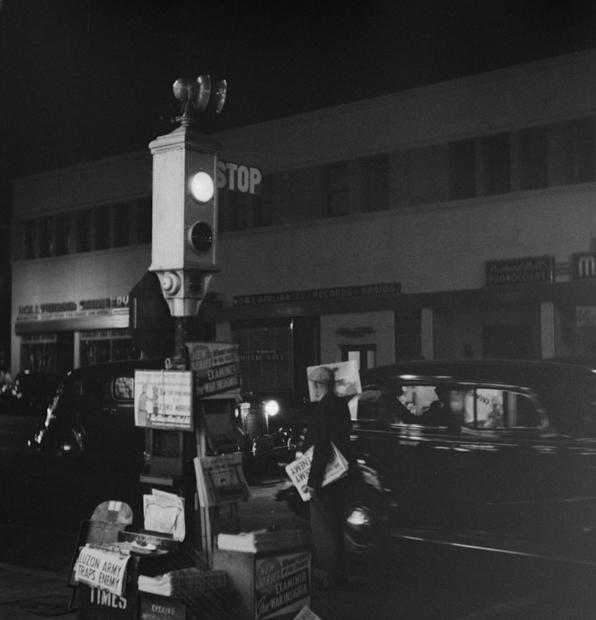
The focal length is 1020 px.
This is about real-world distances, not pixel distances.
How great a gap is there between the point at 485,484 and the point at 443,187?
1946 centimetres

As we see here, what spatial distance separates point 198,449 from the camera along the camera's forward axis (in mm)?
6936

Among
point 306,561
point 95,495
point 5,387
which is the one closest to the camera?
point 306,561

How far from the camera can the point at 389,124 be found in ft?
94.1

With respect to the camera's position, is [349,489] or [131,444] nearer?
[349,489]

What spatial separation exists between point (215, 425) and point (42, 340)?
34705mm

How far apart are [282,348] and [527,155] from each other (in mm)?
9618

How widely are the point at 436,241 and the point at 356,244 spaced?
267 centimetres

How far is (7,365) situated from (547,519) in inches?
1703

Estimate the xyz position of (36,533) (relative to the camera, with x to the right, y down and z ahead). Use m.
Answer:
(-2.92, 2.50, 11.35)

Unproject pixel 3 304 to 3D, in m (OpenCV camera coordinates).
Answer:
(-17.61, -0.31, 61.03)

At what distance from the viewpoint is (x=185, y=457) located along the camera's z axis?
22.5 ft

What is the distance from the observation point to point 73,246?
38.6 metres

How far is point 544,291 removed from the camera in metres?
25.1

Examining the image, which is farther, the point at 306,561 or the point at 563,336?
the point at 563,336

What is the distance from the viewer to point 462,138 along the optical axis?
27.1 metres

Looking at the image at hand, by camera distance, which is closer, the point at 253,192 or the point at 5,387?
the point at 253,192

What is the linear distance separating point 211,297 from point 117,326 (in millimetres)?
6211

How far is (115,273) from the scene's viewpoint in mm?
36622

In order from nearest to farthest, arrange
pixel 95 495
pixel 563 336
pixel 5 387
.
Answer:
1. pixel 95 495
2. pixel 563 336
3. pixel 5 387

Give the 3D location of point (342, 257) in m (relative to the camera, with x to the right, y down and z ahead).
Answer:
(1.27, -1.50, 29.50)

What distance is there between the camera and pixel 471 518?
28.9 ft

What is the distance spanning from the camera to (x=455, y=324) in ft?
91.6
